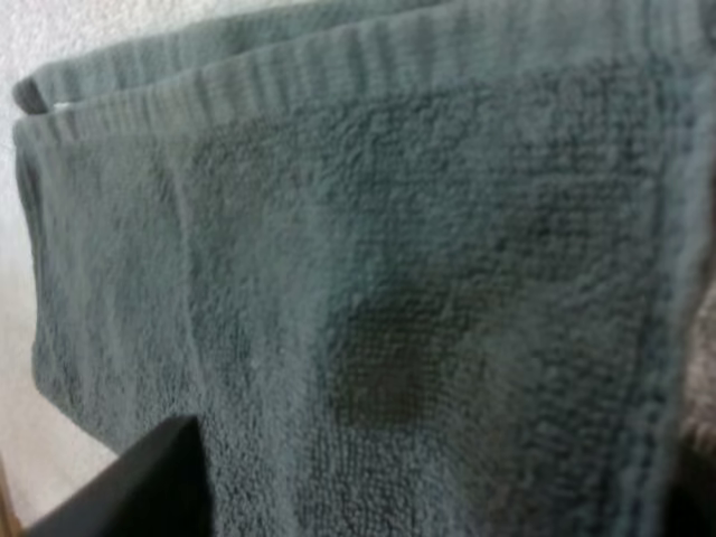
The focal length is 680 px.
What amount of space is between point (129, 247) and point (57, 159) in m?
0.054

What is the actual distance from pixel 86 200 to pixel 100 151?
22mm

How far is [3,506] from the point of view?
0.564 m

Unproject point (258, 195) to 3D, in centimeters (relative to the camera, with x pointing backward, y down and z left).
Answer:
(-15.6, -1.9, 2.4)

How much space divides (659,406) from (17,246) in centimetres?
34.1

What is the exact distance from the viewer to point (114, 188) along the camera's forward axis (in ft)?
0.694

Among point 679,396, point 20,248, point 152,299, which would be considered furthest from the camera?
point 20,248

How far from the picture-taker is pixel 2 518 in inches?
22.17

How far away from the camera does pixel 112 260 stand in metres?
0.222

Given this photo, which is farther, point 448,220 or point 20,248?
point 20,248

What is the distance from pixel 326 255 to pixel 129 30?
0.370 feet

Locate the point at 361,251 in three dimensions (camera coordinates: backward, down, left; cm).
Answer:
(-13.0, -0.5, 0.1)

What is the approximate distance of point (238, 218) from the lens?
16.3 cm

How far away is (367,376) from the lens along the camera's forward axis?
135 millimetres

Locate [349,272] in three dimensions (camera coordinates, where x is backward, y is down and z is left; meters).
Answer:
(-0.132, -0.001, 0.003)

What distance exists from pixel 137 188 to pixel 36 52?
114mm

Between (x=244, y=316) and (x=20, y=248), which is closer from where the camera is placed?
(x=244, y=316)

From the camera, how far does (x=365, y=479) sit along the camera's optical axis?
5.69 inches

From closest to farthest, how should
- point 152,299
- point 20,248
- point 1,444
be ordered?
point 152,299
point 20,248
point 1,444

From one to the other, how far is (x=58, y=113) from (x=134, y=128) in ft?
0.177

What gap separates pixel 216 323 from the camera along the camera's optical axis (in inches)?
6.98

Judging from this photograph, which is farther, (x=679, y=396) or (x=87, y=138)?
(x=87, y=138)

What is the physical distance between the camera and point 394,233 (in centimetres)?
12.4
